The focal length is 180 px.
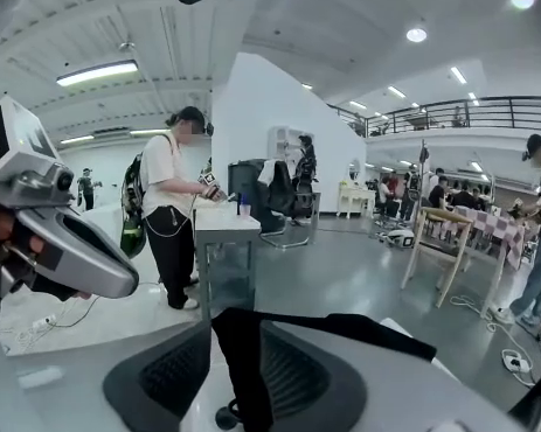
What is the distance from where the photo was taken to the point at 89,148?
3477 millimetres

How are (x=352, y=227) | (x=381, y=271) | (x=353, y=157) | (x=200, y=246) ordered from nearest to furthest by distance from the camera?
(x=200, y=246) < (x=381, y=271) < (x=352, y=227) < (x=353, y=157)

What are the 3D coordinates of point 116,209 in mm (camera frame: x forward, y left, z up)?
(2521, 2824, 188)

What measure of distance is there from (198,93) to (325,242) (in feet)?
12.006

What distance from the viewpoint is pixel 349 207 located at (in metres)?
4.460

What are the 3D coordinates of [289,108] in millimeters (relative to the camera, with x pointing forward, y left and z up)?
(3558, -458, 2292)

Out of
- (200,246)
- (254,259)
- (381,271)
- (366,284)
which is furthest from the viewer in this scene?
(381,271)

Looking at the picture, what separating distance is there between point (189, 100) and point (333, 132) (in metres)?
3.390

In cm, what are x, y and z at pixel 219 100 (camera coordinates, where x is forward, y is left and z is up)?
(248.3, 73.6, 183.9)

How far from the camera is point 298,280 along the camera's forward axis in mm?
1452

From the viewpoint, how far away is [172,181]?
105.8 centimetres

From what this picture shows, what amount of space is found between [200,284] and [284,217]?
184.8 centimetres

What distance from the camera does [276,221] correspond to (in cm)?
259.8

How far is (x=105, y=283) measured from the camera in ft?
0.285

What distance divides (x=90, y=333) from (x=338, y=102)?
29.851ft

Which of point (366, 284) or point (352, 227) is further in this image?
point (352, 227)

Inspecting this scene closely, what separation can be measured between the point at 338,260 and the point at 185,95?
13.189ft

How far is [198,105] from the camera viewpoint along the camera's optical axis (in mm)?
3598

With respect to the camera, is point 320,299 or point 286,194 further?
point 286,194

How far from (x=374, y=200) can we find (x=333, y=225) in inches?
86.36

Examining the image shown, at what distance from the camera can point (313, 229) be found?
9.965ft

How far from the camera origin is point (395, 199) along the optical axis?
4.939m

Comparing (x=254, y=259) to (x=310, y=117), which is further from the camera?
(x=310, y=117)
